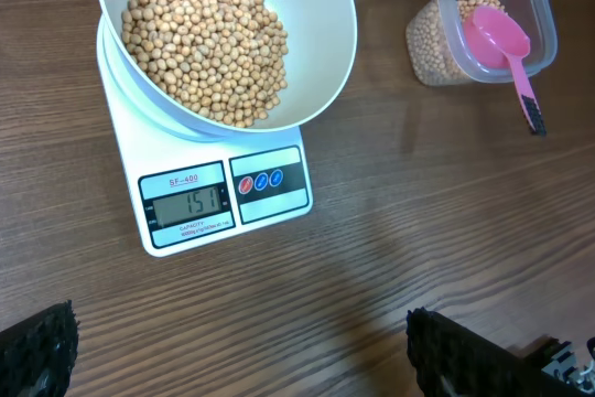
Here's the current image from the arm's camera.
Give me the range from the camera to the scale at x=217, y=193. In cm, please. 29 centimetres
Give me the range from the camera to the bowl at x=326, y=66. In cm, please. 26 centimetres
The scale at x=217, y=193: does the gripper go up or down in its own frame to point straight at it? down
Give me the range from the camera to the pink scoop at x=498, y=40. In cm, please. 37 centimetres
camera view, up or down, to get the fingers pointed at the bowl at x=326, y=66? up
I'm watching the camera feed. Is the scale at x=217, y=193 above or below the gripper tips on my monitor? above
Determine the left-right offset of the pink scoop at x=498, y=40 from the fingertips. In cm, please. 26 centimetres to the right
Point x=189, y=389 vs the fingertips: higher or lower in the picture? lower
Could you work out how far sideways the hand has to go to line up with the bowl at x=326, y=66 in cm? 6 centimetres to the right
